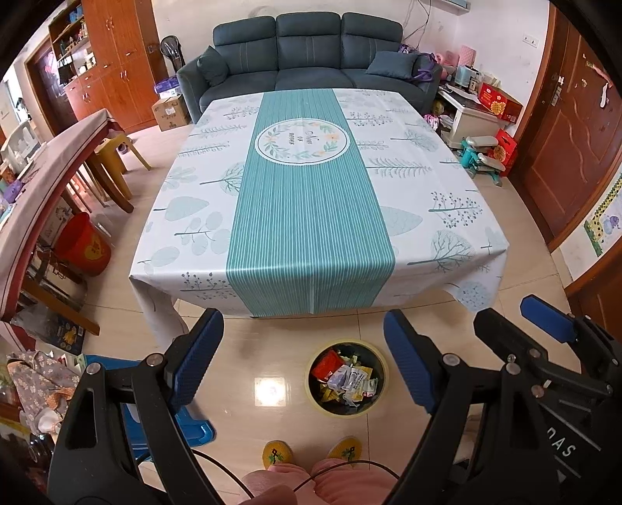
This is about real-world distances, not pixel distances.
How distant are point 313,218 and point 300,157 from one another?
0.164m

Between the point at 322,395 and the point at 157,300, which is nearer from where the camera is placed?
the point at 157,300

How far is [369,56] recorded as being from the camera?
1.492 metres

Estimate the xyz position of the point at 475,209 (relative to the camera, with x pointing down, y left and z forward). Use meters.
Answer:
(-0.068, -0.302, 0.356)

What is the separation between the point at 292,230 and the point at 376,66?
6.306 ft

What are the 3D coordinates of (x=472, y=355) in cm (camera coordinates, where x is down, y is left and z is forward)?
(45.1, -68.5, 75.6)

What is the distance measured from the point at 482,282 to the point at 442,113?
67.49 inches

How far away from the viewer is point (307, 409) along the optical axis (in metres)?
0.717

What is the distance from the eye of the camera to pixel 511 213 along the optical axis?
1.212 meters

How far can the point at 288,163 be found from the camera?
0.436 m

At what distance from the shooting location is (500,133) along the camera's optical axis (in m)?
1.291

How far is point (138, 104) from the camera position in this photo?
1.753m

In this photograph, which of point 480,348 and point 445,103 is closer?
point 480,348

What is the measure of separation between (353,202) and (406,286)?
0.163 metres

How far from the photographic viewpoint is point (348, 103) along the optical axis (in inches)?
23.68

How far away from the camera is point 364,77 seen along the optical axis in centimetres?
145.7

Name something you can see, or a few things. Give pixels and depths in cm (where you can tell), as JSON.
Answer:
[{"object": "long side table", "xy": [42, 183]}, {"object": "red bucket", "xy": [83, 244]}, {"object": "round bin", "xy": [345, 382], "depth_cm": 63.9}, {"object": "dark sofa", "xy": [308, 51], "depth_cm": 150.5}]
